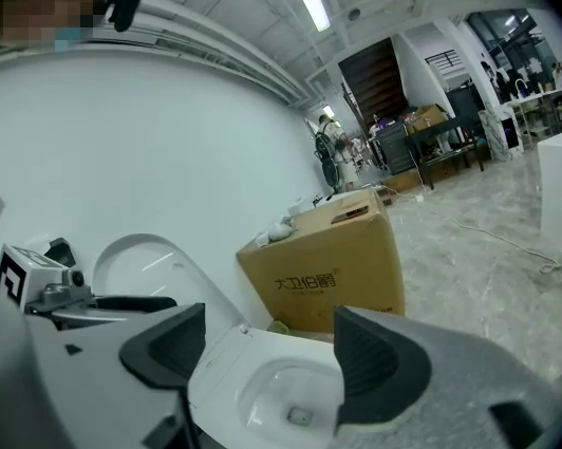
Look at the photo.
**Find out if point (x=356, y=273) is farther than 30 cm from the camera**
yep

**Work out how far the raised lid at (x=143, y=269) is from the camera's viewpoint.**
41.1 cm

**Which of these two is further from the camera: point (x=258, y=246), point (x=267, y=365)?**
point (x=258, y=246)

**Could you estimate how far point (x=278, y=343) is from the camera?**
42.9 cm

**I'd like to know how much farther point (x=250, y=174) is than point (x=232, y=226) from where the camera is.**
31.6 cm

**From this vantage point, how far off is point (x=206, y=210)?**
89.4 cm

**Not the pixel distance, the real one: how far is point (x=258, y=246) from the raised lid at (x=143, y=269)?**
56.9 cm

